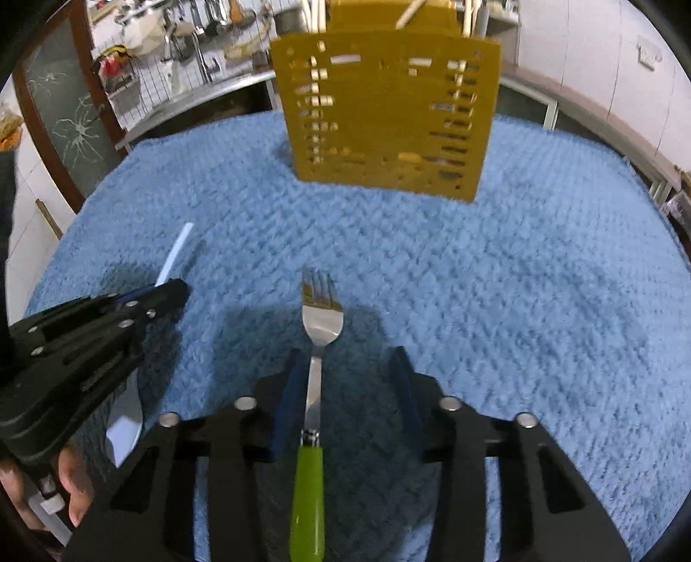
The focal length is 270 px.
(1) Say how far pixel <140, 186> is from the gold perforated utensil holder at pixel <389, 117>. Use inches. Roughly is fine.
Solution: 13 inches
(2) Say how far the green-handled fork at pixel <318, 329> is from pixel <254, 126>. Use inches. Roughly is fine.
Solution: 13 inches
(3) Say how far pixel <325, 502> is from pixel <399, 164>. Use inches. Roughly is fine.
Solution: 8 inches
